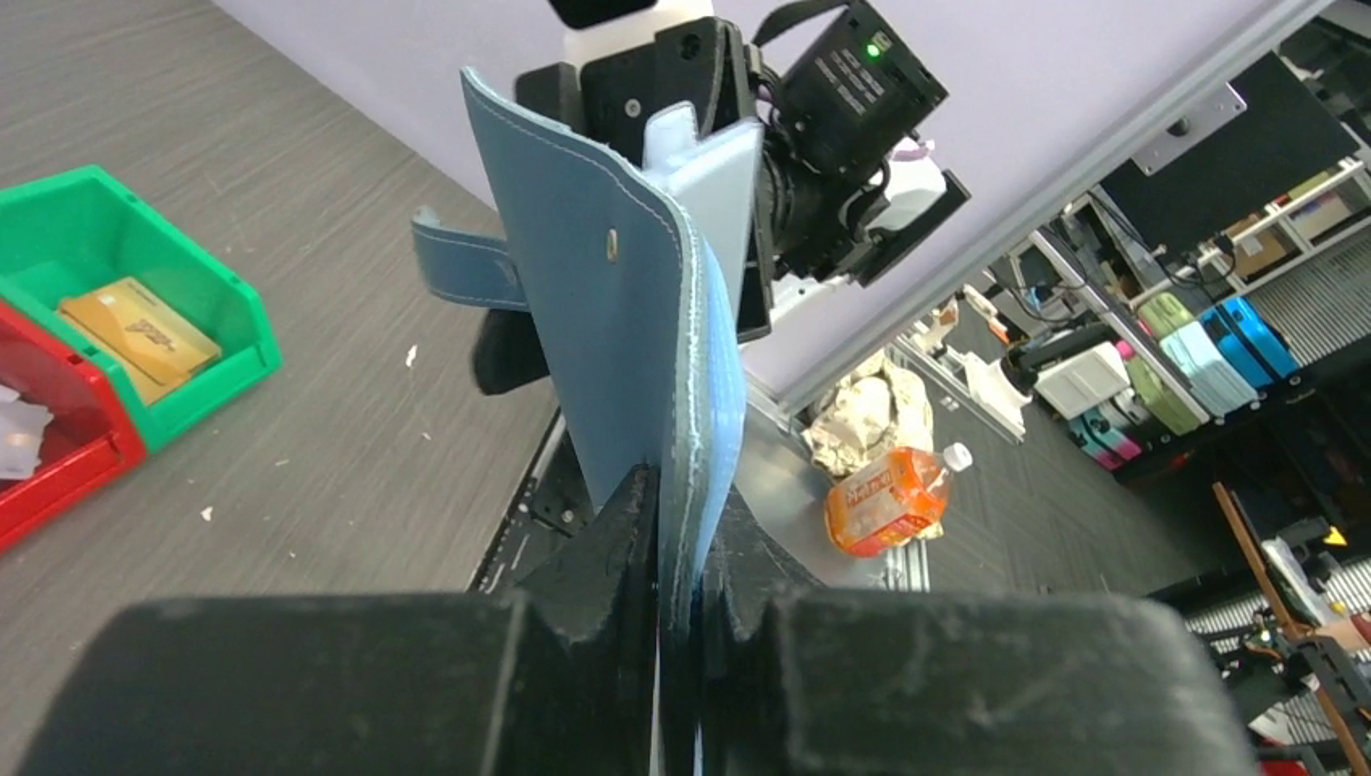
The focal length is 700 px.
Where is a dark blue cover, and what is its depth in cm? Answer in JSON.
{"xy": [1248, 343], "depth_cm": 386.9}
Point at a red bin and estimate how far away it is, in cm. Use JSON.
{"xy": [92, 451], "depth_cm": 42.4}
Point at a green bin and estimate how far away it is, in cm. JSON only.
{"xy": [88, 235], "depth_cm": 51.6}
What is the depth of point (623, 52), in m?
0.232
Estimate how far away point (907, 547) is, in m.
1.018
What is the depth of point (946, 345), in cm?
154.6
